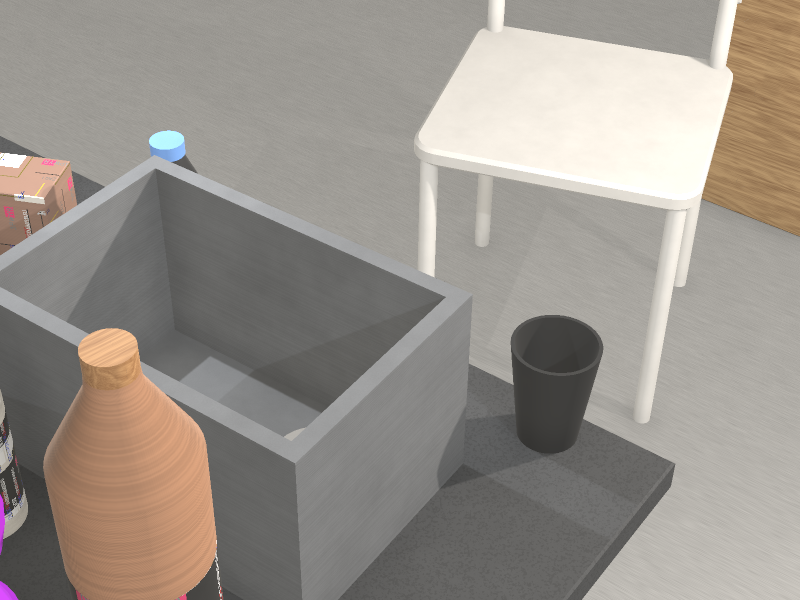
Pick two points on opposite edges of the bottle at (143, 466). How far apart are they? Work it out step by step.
True span: about 8.6 cm
Opposite edges: (45, 477), (207, 459)
Span in pixels = sqrt((207 - 45)^2 + (477 - 459)^2) = 163 px
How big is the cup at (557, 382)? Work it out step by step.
True span: about 10.7 cm
Opposite edges: (557, 315), (557, 452)
Span in pixels = 452 - 315 = 137 px
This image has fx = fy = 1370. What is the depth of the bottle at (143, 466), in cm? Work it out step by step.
Distance = focal length * true span / span in pixels = 1370 * 8.6 / 163 = 72.3 cm
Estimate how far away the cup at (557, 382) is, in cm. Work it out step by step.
Distance = focal length * true span / span in pixels = 1370 * 10.7 / 137 = 107.0 cm
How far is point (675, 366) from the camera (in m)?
2.378
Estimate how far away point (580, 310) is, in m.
2.493
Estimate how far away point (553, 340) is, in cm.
107.2
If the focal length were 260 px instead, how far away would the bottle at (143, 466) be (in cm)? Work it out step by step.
Distance = focal length * true span / span in pixels = 260 * 8.6 / 163 = 13.7 cm
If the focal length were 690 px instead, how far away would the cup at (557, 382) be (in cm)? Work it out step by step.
Distance = focal length * true span / span in pixels = 690 * 10.7 / 137 = 53.9 cm
